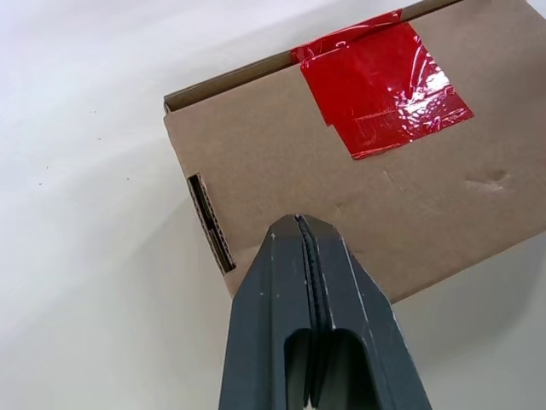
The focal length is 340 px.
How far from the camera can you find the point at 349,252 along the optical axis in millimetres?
78

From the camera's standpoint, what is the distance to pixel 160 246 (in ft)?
0.462

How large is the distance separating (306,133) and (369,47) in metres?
0.042

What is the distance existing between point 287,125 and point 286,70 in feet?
0.068

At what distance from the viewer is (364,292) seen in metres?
0.064

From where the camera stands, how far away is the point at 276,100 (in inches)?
4.37

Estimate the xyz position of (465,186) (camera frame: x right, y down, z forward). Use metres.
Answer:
(0.059, -0.006, 0.101)

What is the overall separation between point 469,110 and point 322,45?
0.055 meters

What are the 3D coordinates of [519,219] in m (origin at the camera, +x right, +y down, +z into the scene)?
(0.071, 0.004, 0.096)

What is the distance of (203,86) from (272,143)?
0.105 feet

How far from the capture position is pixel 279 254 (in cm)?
7.3

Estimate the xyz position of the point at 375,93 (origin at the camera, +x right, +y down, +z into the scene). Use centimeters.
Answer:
(3.5, -3.8, 11.3)

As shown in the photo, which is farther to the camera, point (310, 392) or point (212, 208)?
point (212, 208)

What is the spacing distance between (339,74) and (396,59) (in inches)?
0.87

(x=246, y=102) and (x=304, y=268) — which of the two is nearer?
(x=304, y=268)

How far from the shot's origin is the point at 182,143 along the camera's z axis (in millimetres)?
108

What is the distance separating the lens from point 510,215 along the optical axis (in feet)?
0.316

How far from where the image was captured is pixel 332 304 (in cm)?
6.0

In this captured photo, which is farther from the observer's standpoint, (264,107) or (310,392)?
(264,107)

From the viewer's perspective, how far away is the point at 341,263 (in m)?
0.071

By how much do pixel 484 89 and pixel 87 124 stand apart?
175 millimetres
